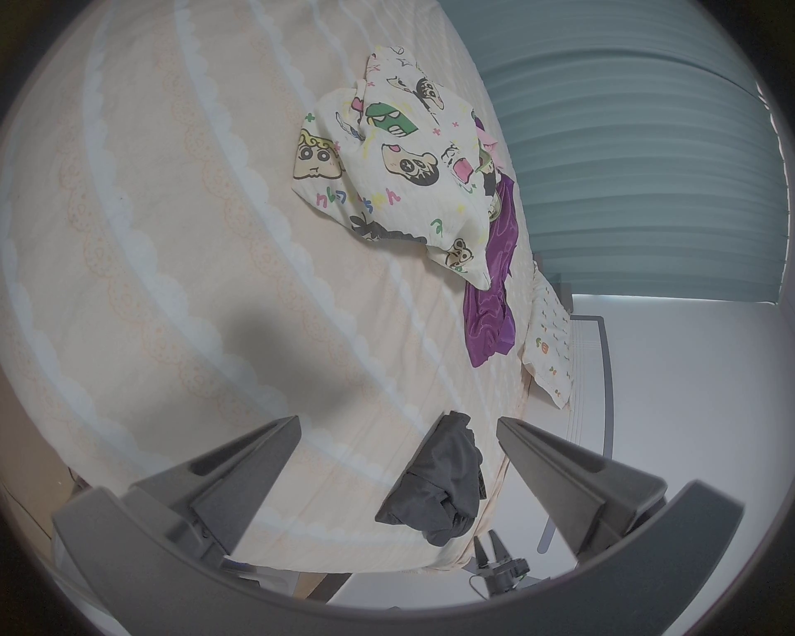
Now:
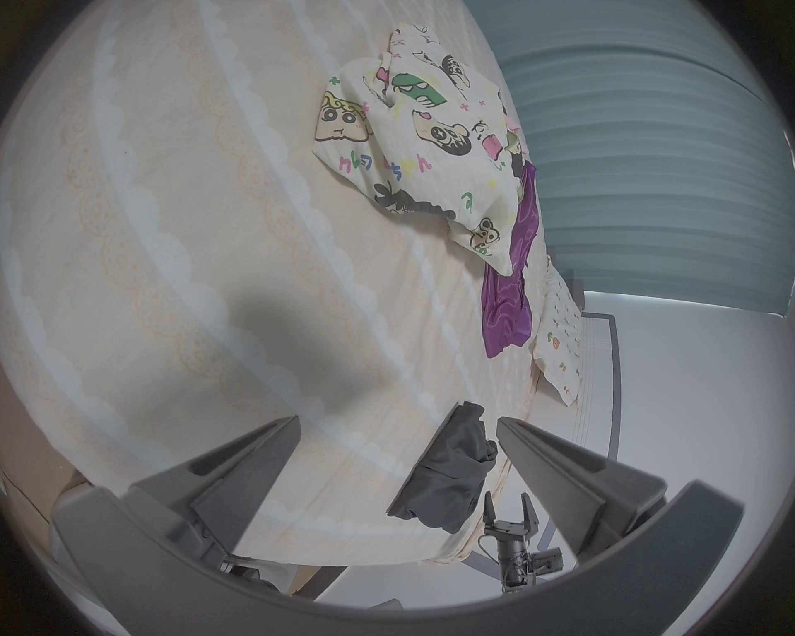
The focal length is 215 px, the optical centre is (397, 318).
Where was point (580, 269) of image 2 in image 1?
[567, 273]
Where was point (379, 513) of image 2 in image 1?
[370, 520]
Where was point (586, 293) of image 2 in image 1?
[574, 296]
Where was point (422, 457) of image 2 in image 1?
[410, 465]
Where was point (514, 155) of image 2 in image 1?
[487, 175]
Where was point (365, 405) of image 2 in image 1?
[349, 419]
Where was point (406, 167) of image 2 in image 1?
[377, 201]
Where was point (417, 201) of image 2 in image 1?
[389, 231]
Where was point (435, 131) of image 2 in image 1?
[403, 163]
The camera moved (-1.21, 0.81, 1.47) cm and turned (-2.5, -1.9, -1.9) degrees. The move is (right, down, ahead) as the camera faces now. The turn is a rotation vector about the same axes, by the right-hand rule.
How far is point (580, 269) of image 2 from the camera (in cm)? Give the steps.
In image 1: (567, 273)
Lens distortion: too large to triangulate
Depth by eye ≈ 127.5 cm
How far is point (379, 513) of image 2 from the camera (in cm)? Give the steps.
In image 1: (370, 520)
Lens distortion: too large to triangulate
Depth by eye ≈ 18.4 cm
